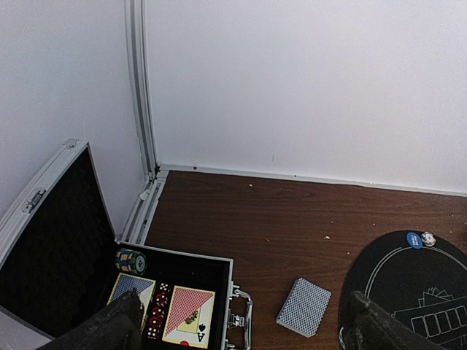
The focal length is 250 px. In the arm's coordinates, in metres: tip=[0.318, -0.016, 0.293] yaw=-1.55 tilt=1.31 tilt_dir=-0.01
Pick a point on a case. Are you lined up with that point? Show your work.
Case: pixel (59, 244)
Where the gripper would land if lowered vertically: below the picture
Error right in the picture ~ -0.206 m
Error up in the picture ~ 0.092 m
Picture right, in the arm's axes = (cos(yaw), sin(yaw)) = (cos(-1.55), sin(-1.55)) = (0.021, -1.000)
Picture up, in the arm's axes = (-sin(yaw), cos(yaw)) = (1.000, 0.021)
Move = error right * picture right + error up * picture up = -0.206 * (0.021, -1.000) + 0.092 * (1.000, 0.021) = (0.088, 0.208) m
Goal = tip + move = (0.318, -0.016) + (0.088, 0.208) = (0.406, 0.192) m
Length of the move = sqrt(0.088**2 + 0.208**2) = 0.226 m
Lined up (within 0.02 m)? 0.226 >= 0.02, so no
